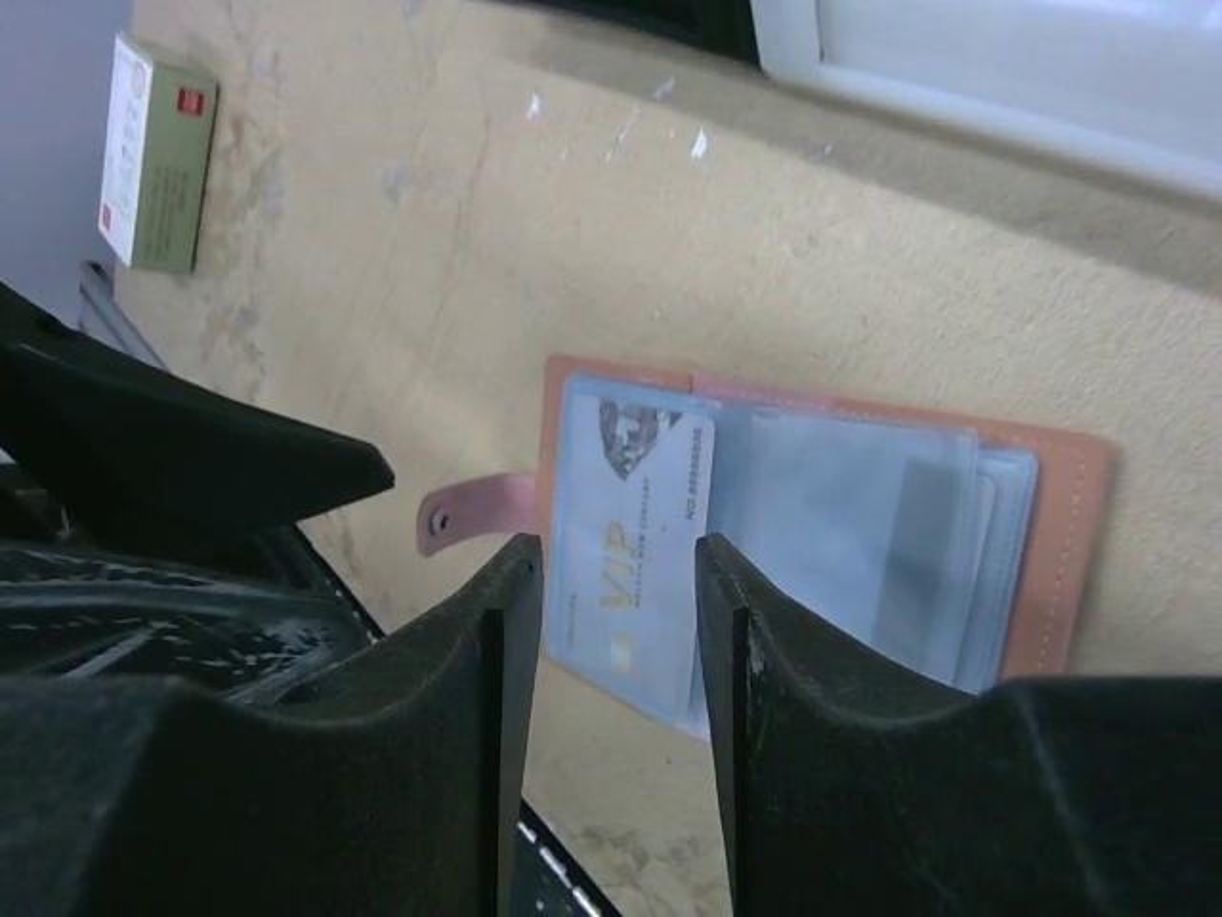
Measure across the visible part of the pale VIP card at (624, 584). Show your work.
Actual size ≈ 9.4 cm
Endpoints: (616, 692), (641, 393)
Size in the image = √((641 − 616)² + (692 − 393)²) = 300 px
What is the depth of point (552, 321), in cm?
24.6
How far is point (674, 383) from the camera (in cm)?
21.6
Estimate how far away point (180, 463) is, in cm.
17.7
